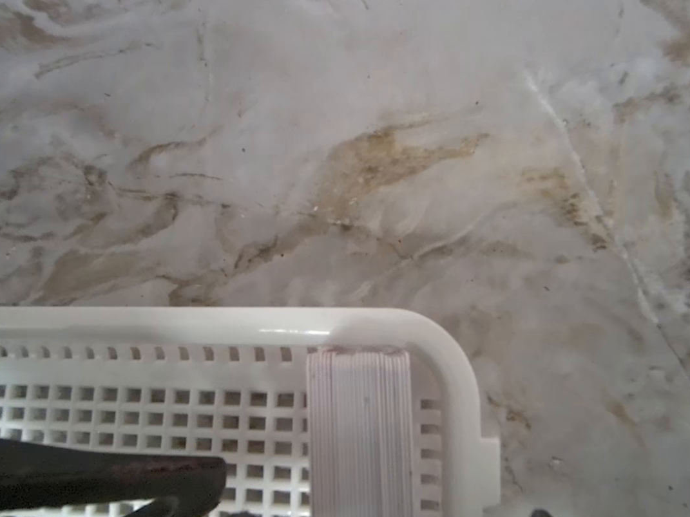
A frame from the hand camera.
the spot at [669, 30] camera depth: 0.14 metres
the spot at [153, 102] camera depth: 0.18 metres
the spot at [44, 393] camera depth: 0.18 metres
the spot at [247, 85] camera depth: 0.17 metres
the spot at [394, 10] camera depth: 0.16 metres
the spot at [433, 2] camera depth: 0.16 metres
